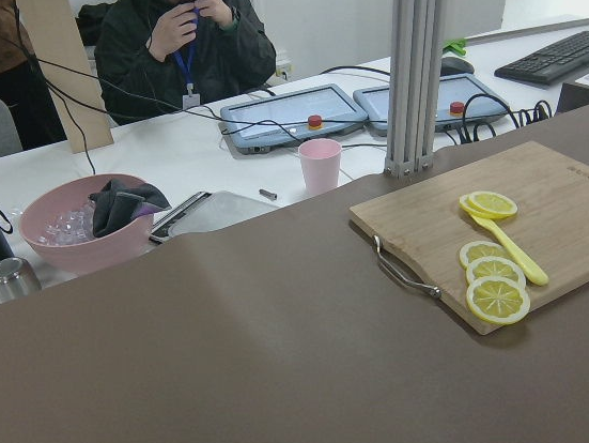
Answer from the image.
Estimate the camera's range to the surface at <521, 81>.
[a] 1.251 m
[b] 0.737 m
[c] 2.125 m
[a] 1.251 m
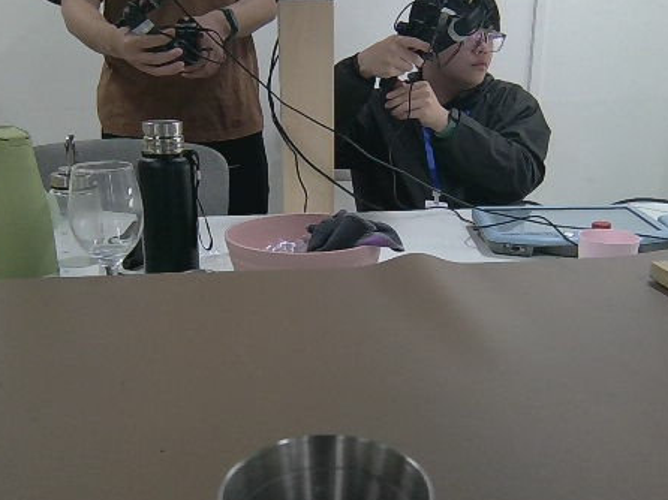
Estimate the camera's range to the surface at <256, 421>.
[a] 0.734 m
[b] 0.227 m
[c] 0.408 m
[c] 0.408 m
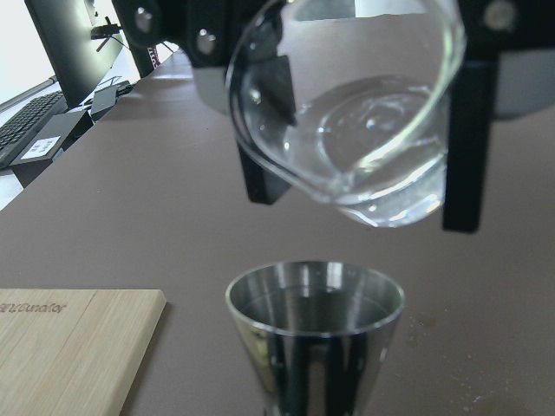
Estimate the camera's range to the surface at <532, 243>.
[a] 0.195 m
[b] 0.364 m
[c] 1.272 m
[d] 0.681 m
[b] 0.364 m
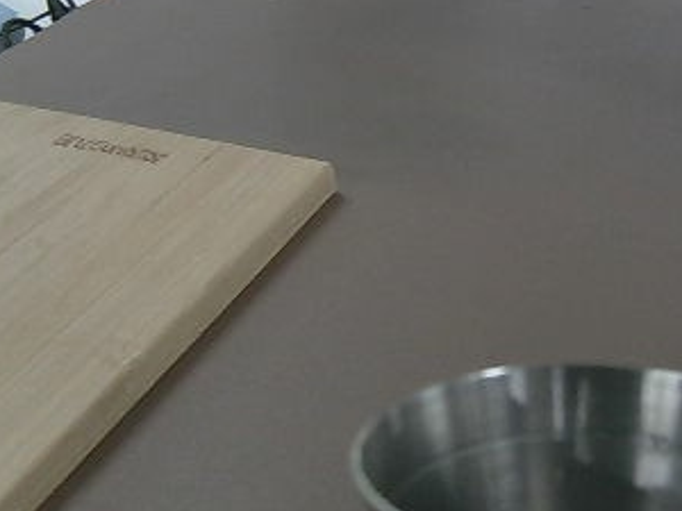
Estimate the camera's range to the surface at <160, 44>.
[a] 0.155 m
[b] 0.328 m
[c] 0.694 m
[c] 0.694 m
